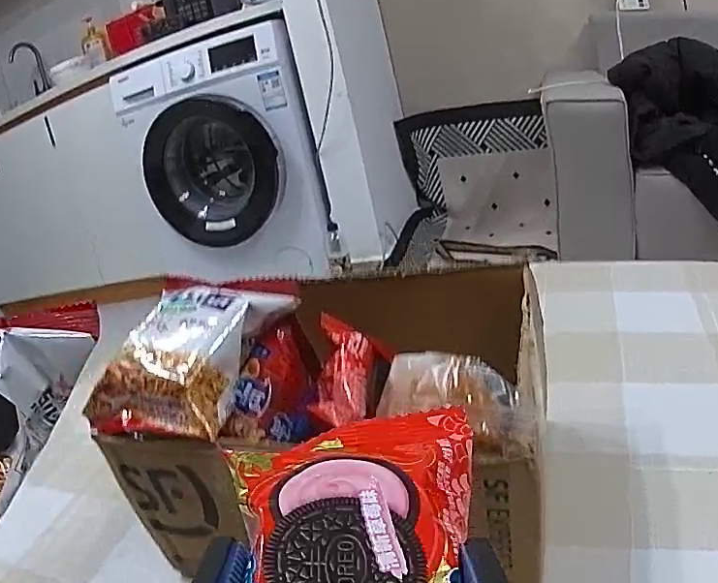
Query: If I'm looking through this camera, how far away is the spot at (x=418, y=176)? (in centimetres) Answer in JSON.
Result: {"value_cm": 237.5}
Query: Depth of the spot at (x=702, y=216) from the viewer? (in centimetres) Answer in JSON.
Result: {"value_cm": 136.4}
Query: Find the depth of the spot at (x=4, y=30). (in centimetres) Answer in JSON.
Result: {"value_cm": 263.5}
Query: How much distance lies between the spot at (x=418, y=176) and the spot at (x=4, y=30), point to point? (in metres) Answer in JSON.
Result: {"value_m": 2.400}
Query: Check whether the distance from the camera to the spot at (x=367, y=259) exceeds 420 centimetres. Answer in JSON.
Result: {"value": false}
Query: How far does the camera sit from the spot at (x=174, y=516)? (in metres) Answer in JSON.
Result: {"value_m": 0.289}
